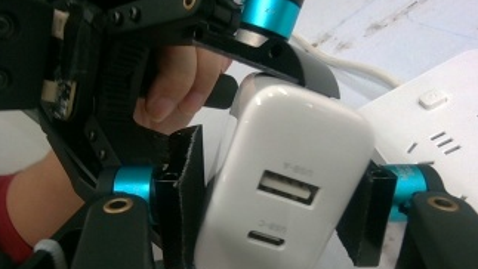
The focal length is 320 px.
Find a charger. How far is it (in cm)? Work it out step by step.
Position in the image: (298, 144)
Edges: (218, 170), (340, 215)
Span in pixels = sqrt((340 - 218)^2 + (215 - 170)^2) = 130 px
Real span: about 3.4 cm
Depth = focal length * real span / span in pixels = 320 * 3.4 / 130 = 8.4 cm
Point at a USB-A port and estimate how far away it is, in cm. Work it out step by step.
Position in the image: (278, 185)
Edges: (260, 179), (314, 196)
Span in pixels = sqrt((314 - 260)^2 + (196 - 179)^2) = 57 px
Real span: about 1.4 cm
Depth = focal length * real span / span in pixels = 320 * 1.4 / 57 = 7.9 cm
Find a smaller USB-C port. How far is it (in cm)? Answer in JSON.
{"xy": [255, 235], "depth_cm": 9.0}
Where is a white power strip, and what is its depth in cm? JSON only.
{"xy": [462, 121], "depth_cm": 17.3}
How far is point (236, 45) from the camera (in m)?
0.089
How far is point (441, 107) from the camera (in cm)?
18.6
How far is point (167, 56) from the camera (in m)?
0.151
